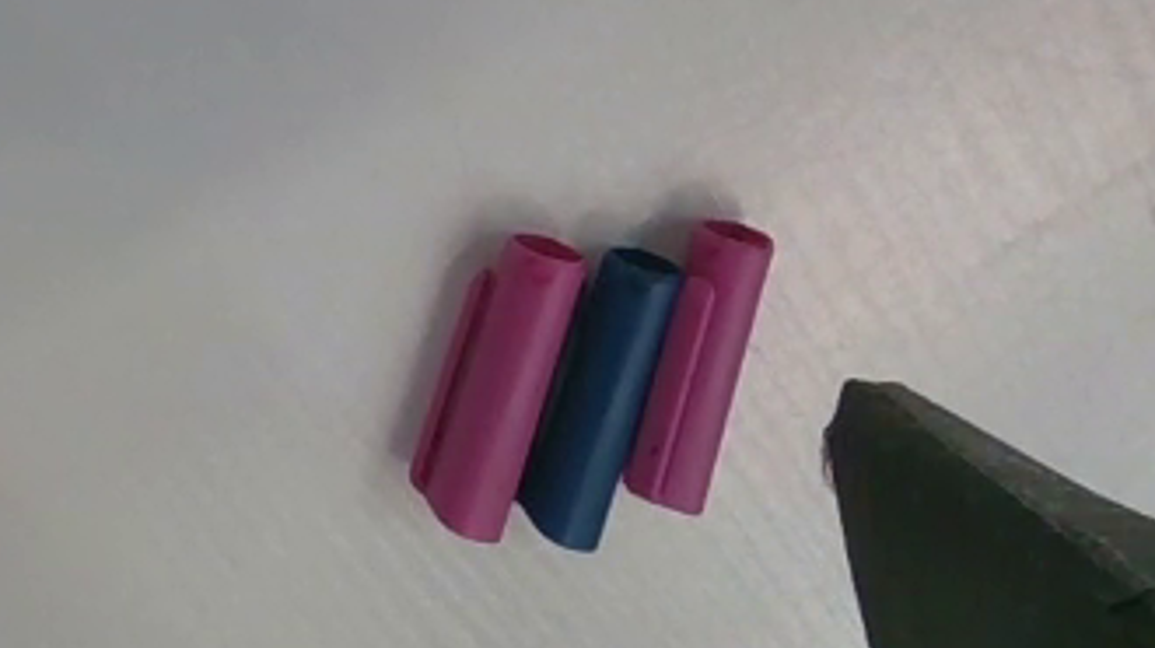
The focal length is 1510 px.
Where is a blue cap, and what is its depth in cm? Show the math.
Location: (631, 299)
Edges: (553, 539), (644, 252)
Apparent span = sqrt((644 - 553)^2 + (539 - 252)^2) = 301 px
True span: about 4.1 cm
Distance = focal length * true span / apparent span = 1510 * 4.1 / 301 = 20.6 cm
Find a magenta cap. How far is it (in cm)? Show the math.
Location: (516, 309)
Edges: (448, 528), (539, 237)
Apparent span = sqrt((539 - 448)^2 + (528 - 237)^2) = 305 px
True span: about 4.2 cm
Distance = focal length * true span / apparent span = 1510 * 4.2 / 305 = 20.8 cm
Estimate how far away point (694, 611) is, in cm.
22.8
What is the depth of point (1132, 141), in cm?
21.2
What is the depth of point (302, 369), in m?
0.20
